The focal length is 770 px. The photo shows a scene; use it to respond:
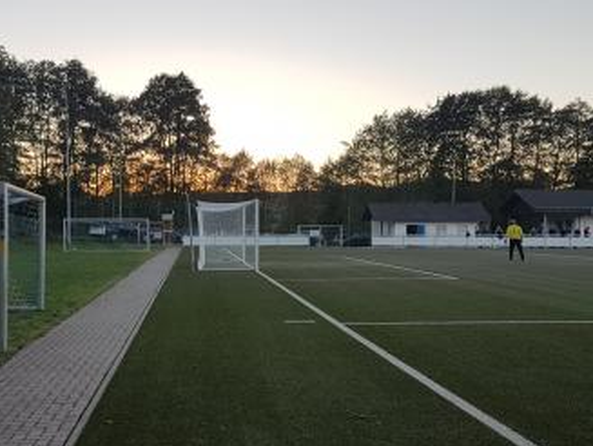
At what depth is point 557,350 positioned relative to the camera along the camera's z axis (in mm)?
10302

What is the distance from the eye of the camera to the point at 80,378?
8067mm

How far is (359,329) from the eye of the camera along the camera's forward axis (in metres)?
12.2

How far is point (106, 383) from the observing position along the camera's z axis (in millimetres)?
7813

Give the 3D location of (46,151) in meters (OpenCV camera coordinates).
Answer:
(-24.97, -7.15, 75.27)

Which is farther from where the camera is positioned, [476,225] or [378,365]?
[476,225]

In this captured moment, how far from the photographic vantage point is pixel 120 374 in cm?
832

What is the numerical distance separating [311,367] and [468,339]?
318 cm

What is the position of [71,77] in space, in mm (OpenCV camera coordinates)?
(-22533, -14642, 75820)

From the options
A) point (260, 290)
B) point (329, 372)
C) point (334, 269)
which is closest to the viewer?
point (329, 372)

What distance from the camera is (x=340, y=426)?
6.20m

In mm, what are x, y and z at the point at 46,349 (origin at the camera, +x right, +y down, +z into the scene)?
(-3303, 1666, 9957)

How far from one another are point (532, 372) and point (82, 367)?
16.4ft

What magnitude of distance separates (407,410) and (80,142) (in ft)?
240

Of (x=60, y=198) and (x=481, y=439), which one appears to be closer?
(x=481, y=439)

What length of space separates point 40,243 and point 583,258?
108 ft

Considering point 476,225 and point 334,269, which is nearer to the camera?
point 334,269

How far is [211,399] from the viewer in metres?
7.12

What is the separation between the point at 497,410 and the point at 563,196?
2846 inches

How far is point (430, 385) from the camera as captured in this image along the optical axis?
7921 mm

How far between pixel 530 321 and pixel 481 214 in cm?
6269

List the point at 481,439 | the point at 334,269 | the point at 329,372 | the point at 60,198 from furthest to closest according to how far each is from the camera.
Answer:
the point at 60,198 → the point at 334,269 → the point at 329,372 → the point at 481,439

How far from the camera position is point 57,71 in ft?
248
